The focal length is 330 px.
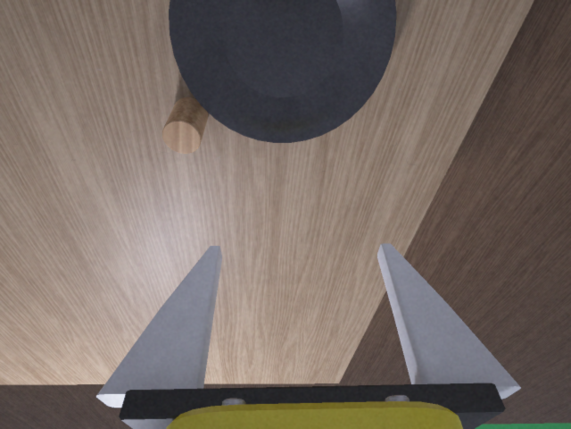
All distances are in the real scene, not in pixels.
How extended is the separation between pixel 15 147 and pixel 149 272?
0.813 feet

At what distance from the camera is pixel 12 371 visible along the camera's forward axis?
77.9cm

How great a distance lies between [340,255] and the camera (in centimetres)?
51.6

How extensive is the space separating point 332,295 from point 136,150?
0.401 m

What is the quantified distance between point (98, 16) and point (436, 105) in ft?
1.088

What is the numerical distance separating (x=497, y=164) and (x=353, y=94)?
1329 millimetres

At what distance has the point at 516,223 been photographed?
63.63 inches

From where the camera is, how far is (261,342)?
2.348 ft

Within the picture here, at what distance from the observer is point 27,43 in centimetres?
29.5

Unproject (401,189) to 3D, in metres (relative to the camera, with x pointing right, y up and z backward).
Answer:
(0.151, 0.033, -0.426)

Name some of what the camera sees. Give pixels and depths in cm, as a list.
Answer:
- cylinder (185, 126): 30.2 cm
- plate (282, 61): 30.8 cm

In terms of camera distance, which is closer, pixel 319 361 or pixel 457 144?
pixel 457 144

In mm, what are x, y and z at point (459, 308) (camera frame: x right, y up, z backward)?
(1150, -620, -2166)

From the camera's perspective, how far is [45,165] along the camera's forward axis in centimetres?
38.5

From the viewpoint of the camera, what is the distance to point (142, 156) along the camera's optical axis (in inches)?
14.99

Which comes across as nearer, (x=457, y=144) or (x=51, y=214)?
(x=457, y=144)

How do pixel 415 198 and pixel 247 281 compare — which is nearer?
pixel 415 198

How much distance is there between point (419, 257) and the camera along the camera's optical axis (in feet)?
5.837
